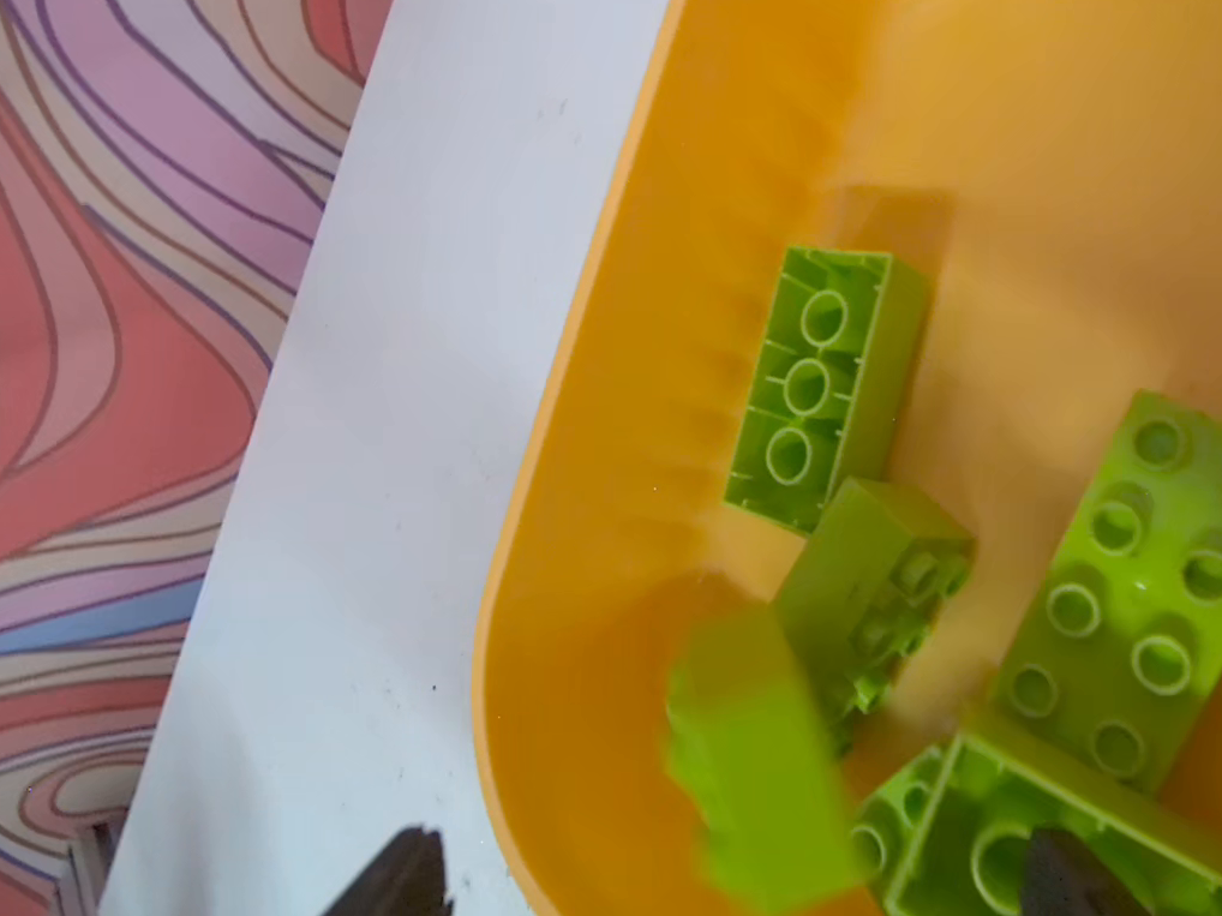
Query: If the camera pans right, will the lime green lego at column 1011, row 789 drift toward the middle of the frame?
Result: Yes
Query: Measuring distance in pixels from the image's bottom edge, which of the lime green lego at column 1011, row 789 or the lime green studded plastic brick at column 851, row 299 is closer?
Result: The lime green lego
